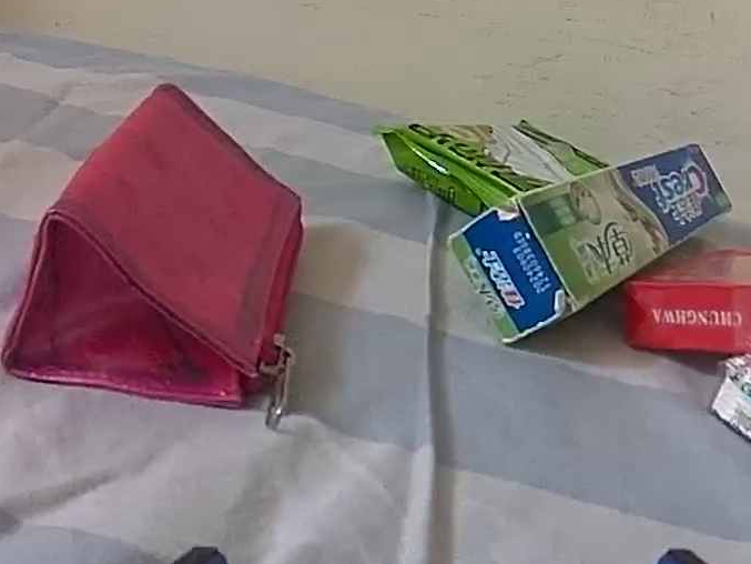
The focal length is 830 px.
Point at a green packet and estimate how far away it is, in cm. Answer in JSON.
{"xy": [473, 168], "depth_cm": 32.9}
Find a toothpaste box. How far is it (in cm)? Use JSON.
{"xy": [541, 253], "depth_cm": 24.6}
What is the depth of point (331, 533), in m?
0.179
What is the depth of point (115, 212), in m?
0.187
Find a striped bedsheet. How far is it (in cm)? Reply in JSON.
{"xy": [455, 524], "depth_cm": 19.2}
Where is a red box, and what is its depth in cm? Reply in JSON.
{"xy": [726, 303], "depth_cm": 25.6}
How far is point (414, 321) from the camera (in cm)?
26.2
